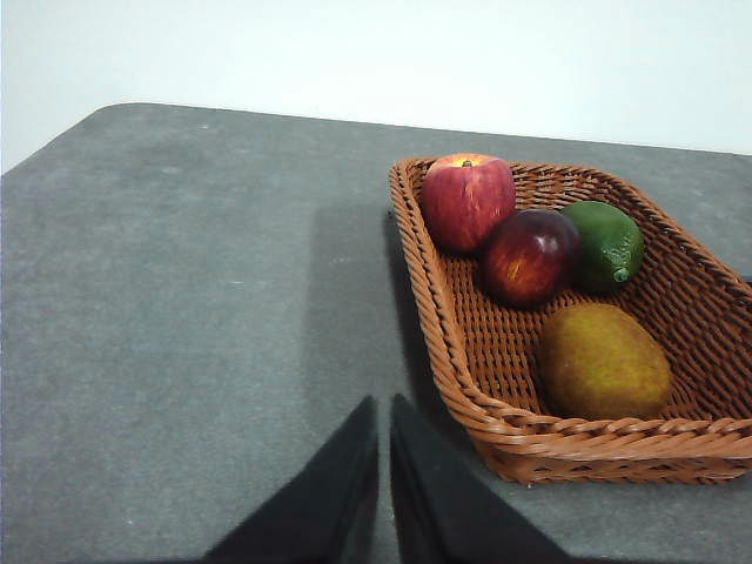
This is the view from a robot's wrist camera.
How far away along the pointing direction is the wicker basket near (x=692, y=316) from the gripper fingertips?
The wicker basket near (x=692, y=316) lies ahead of the gripper tips, along the gripper axis, by 19.0 cm.

What's the depth to the yellowish fruit near (x=603, y=361)?
The yellowish fruit near (x=603, y=361) sits 25.9 cm from the camera.

Relative to the gripper, how far over to the left or right is the yellowish fruit near (x=603, y=361)?
Lining my fingers up with the yellowish fruit near (x=603, y=361) takes a sideways move of 10.4 cm to the right.

Determine if the wicker basket near (x=692, y=316) is positioned left of the end effector. (yes/no)
No.

